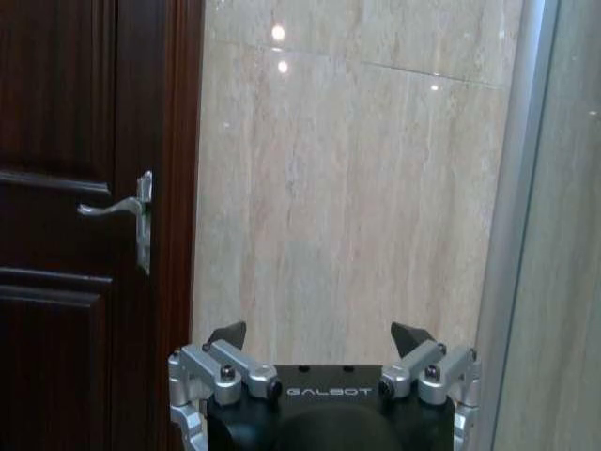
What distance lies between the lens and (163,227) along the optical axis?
47.9 centimetres

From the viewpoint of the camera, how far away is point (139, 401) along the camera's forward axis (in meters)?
0.626

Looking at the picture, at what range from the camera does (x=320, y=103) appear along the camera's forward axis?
0.486 meters

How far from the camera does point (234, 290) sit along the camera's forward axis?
511 mm

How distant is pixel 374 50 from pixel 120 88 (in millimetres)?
459

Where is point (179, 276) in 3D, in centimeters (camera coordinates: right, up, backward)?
(-19.6, -5.4, -48.3)

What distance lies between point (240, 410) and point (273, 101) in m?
0.418

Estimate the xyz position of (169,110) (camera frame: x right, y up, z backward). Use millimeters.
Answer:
(-204, 139, -463)

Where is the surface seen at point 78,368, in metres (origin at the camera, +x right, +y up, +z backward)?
(-0.457, -0.209, -0.613)

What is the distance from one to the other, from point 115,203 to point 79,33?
236 millimetres

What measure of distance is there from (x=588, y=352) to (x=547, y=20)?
0.442 m

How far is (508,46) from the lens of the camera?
0.492 metres

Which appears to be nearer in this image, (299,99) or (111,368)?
(299,99)

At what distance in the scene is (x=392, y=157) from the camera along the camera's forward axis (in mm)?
500

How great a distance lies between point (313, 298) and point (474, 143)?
334 millimetres

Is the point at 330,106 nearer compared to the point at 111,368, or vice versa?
the point at 330,106

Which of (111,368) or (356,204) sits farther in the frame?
(111,368)

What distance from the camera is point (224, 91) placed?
1.567 ft

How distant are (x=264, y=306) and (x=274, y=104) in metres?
0.250

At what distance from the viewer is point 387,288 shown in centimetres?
52.3

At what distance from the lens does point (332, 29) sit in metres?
0.476
